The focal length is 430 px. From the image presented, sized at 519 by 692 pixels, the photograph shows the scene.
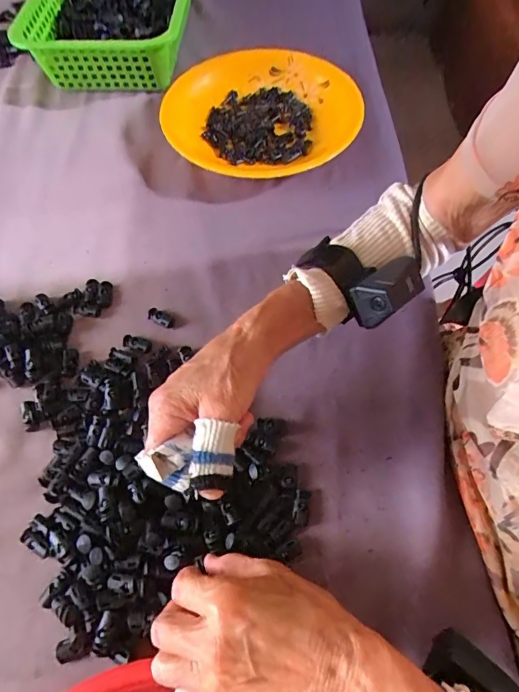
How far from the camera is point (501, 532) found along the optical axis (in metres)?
0.30

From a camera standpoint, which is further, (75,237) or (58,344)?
(75,237)

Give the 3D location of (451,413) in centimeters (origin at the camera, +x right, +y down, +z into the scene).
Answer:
(15.8, 5.5, 35.3)

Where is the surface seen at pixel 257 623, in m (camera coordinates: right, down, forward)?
(-0.001, 0.147, 0.228)

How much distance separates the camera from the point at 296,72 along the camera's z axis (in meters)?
0.59

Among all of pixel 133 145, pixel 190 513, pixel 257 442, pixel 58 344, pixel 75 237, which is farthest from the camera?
pixel 133 145

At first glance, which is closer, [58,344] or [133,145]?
[58,344]

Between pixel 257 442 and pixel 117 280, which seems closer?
pixel 257 442

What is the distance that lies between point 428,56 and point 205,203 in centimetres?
136.3

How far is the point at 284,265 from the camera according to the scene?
18.82 inches

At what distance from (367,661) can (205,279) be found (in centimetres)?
34.9

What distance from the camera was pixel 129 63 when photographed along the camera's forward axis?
1.856 ft

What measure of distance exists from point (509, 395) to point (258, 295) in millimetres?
269

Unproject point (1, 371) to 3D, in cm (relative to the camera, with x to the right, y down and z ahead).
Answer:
(-23.9, 2.3, 39.8)

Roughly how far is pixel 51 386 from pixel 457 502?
0.36 meters

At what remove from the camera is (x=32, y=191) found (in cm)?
53.5

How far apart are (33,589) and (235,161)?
0.48 meters

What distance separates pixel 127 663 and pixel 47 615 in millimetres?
75

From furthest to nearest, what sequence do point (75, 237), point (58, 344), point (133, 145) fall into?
1. point (133, 145)
2. point (75, 237)
3. point (58, 344)

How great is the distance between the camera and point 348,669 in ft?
0.73

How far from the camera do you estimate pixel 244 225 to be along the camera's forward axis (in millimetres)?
527

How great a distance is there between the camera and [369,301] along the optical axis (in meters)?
0.30

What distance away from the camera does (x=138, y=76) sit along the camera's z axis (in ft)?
1.94
